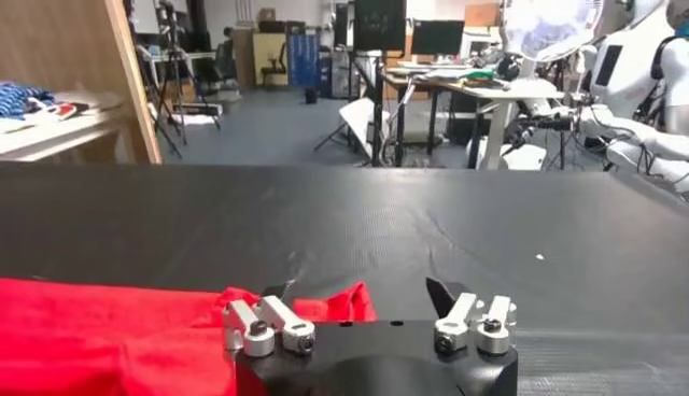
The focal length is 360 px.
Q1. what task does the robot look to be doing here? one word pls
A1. Folding

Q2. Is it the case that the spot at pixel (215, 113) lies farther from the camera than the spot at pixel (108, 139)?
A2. yes

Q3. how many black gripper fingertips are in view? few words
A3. Two black fingertips

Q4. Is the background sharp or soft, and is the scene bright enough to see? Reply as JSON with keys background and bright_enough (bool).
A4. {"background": "soft", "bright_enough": true}

